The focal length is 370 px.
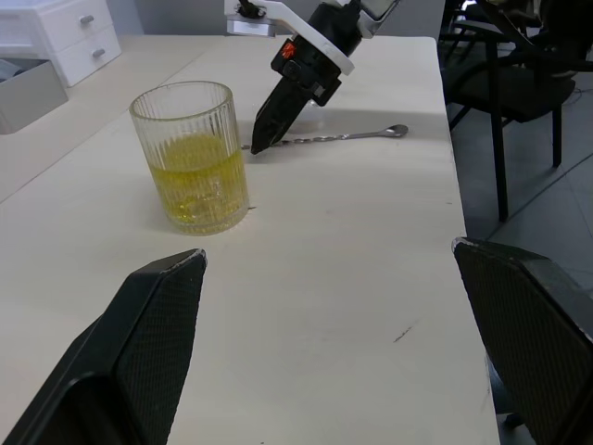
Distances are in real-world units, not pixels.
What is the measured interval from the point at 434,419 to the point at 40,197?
354 mm

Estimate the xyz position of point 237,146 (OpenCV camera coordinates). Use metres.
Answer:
(-0.041, -0.054, 0.262)

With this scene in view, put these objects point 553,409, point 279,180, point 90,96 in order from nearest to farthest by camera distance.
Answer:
point 553,409, point 279,180, point 90,96

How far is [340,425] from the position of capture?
0.549 ft

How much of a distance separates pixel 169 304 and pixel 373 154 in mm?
307

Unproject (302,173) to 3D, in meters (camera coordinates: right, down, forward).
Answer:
(0.006, -0.043, 0.333)

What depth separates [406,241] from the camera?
25.9cm

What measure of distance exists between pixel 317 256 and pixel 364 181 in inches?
3.92

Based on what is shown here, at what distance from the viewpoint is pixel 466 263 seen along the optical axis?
0.307ft

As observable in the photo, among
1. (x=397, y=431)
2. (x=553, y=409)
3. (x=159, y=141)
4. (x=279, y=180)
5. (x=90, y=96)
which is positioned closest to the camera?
(x=553, y=409)

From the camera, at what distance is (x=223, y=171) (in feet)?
0.841

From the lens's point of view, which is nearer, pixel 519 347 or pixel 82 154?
pixel 519 347

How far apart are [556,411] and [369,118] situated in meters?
0.385

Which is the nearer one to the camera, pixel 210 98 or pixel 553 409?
pixel 553 409

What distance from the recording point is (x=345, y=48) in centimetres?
31.9

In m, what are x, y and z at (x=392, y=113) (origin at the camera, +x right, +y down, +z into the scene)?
(0.111, -0.124, 0.421)

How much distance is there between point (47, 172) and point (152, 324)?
0.374 meters

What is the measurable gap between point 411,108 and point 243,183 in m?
0.252

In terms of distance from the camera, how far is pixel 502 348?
0.078 meters

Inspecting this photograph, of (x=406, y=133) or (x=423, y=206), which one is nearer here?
(x=423, y=206)

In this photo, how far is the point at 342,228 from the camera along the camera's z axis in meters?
0.274

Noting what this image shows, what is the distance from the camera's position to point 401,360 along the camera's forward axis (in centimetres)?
19.1

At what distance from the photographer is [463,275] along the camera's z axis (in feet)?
0.313
